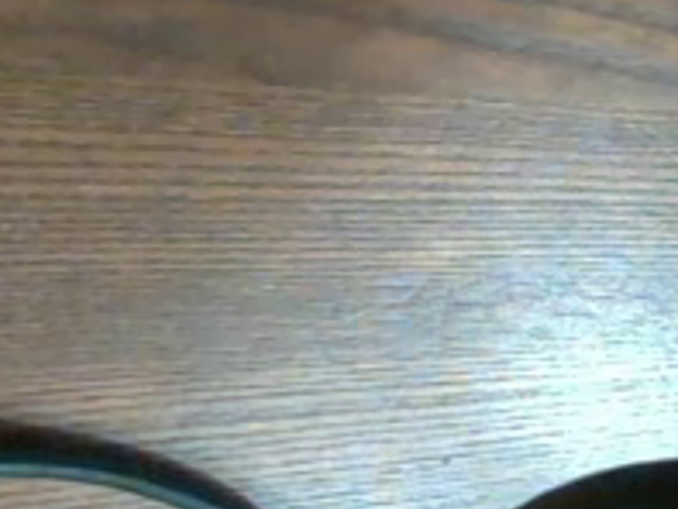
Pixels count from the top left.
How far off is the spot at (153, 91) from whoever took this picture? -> around 0.192 meters
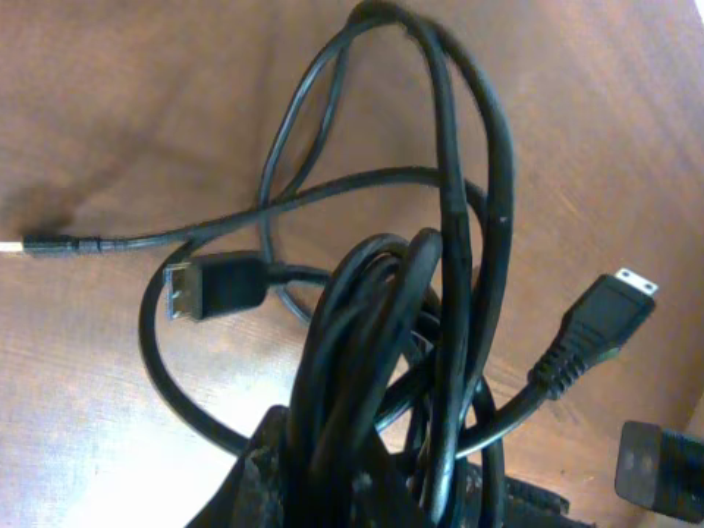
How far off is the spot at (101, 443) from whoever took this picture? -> around 0.242 meters
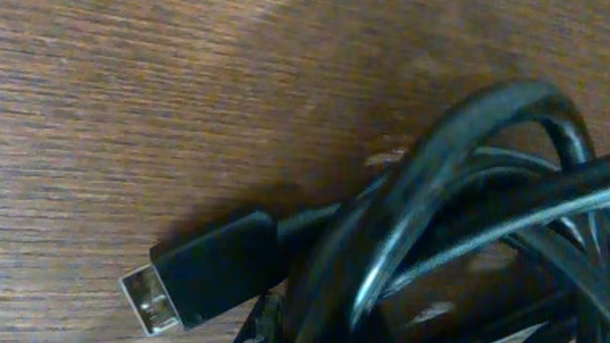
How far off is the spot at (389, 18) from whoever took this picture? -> around 0.094 meters
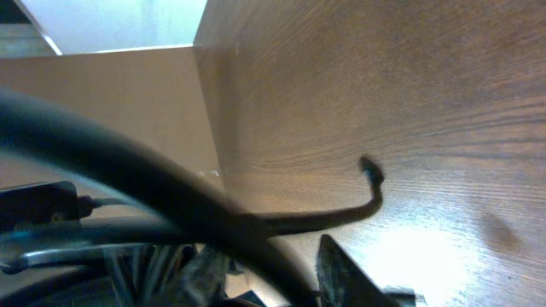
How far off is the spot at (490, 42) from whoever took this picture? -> around 0.173 meters
